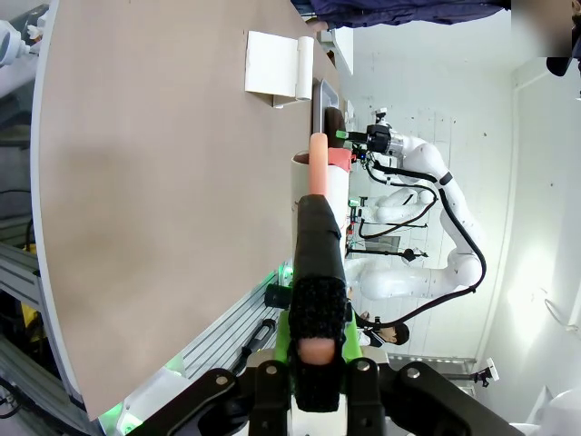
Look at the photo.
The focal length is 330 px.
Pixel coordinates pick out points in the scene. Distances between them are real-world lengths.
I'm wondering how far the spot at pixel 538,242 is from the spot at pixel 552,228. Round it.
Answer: 0.3 m
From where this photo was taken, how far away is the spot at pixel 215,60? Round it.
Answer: 0.4 m
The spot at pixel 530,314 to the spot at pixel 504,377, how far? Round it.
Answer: 0.8 m
